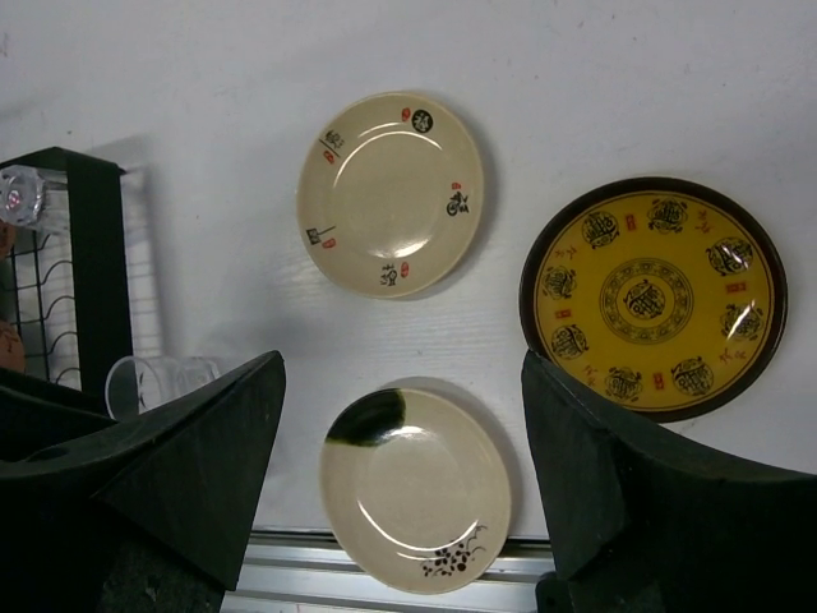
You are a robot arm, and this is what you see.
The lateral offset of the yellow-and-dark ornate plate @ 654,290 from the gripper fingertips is 0.154 meters to the right.
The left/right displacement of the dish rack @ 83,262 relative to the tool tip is 0.280 meters to the left.
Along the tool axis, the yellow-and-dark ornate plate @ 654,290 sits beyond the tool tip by 0.129 meters.
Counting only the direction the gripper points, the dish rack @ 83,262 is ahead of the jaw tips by 0.212 meters.
